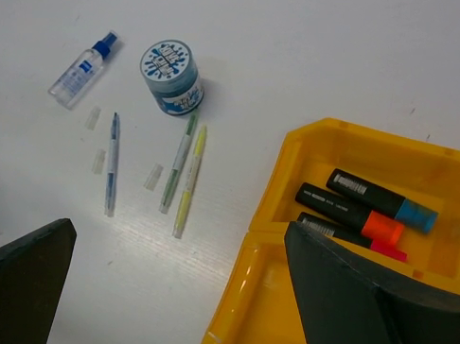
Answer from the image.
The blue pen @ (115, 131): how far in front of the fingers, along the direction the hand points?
Around 28.5 centimetres
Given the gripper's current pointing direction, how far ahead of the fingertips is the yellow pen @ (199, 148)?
Around 24.1 centimetres
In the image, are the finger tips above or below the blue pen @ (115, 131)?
Below
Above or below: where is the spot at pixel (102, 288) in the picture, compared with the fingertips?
Below
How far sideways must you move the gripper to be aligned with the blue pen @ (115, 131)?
Left by 9.8 centimetres
